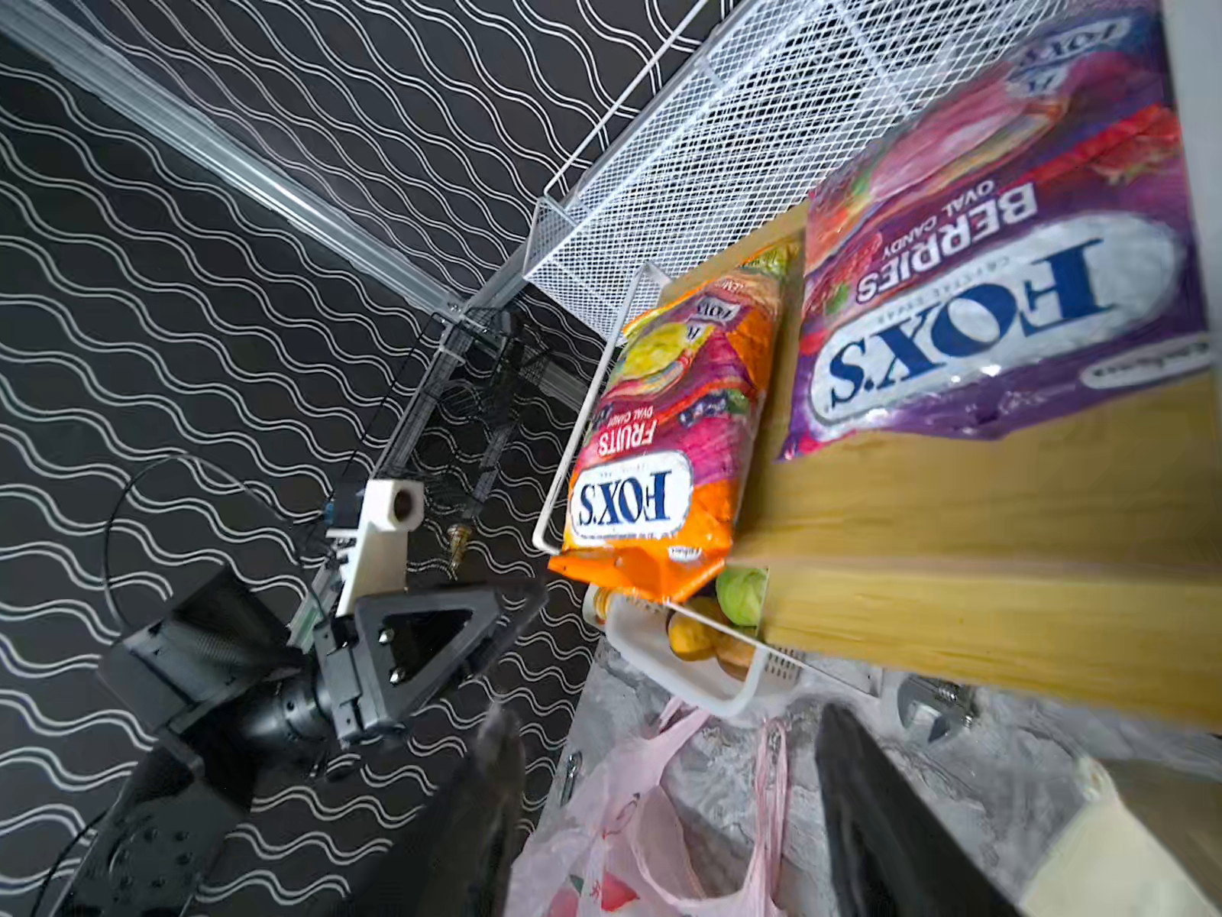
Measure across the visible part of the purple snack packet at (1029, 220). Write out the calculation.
Real size: about 11.9 cm
Edge pixels: (805, 251), (1187, 199)
Size in the image = sqrt((1187 - 805)^2 + (251 - 199)^2) = 386 px
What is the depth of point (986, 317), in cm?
13.2
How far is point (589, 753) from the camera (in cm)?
72.4
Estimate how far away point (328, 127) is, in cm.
57.0
